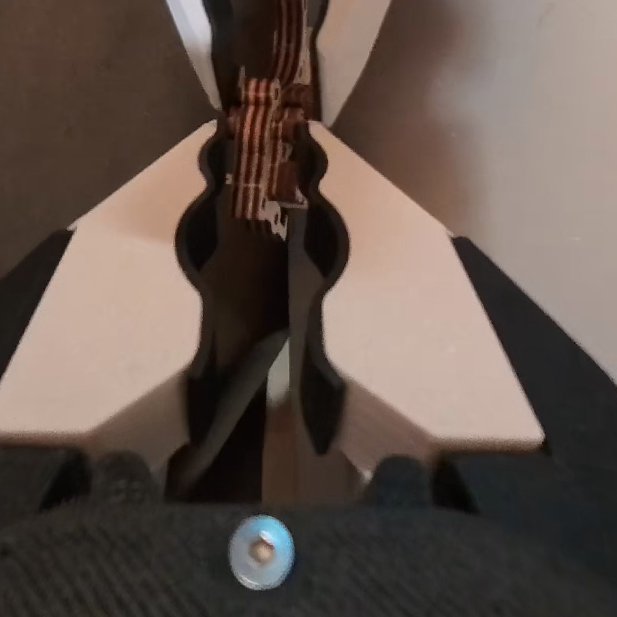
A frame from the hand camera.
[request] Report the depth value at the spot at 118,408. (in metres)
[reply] About 0.069 metres from the camera.
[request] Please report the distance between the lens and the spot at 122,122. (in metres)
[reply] Its depth is about 0.192 metres.
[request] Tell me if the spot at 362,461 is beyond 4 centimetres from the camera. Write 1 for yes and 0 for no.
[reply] 1
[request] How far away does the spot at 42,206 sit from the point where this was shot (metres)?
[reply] About 0.181 metres from the camera.
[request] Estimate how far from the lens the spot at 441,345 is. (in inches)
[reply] Around 3.1 inches.
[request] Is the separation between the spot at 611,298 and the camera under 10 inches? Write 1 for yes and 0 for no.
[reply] 1
